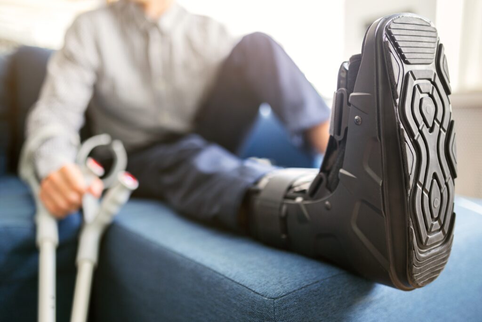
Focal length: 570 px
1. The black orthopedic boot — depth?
approximately 25.8 inches
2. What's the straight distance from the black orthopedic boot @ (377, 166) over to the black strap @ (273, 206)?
approximately 7.7 inches
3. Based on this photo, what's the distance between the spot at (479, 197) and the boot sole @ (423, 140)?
approximately 7.5 inches
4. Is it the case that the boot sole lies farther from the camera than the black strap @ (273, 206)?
no
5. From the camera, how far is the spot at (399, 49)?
approximately 25.0 inches
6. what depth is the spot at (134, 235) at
approximately 35.9 inches
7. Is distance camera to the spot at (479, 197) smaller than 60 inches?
yes
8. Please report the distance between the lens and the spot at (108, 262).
approximately 37.4 inches
